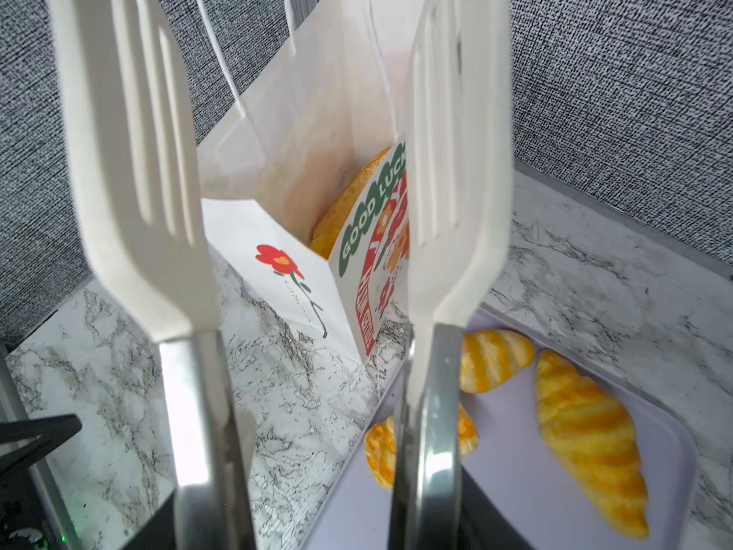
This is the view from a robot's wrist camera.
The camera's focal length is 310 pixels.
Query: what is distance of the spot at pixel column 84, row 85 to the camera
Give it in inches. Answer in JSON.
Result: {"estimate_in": 1.6}
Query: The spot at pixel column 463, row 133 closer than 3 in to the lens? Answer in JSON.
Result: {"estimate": true}
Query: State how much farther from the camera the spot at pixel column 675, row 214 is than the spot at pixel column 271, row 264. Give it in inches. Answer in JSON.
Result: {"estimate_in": 8.8}
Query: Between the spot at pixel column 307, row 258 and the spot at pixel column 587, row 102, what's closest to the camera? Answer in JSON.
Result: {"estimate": "spot at pixel column 307, row 258"}
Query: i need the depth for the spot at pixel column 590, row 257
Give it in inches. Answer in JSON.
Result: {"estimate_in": 16.8}
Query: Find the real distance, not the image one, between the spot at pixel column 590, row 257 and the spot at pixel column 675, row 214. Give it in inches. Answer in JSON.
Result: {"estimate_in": 4.6}
